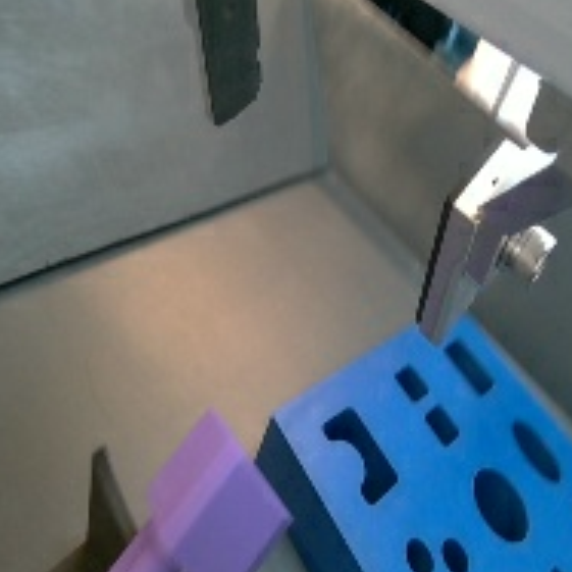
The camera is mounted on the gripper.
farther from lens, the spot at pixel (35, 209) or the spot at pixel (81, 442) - The spot at pixel (35, 209)
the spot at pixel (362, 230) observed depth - 22.3 in
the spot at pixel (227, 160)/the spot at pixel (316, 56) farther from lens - The spot at pixel (316, 56)
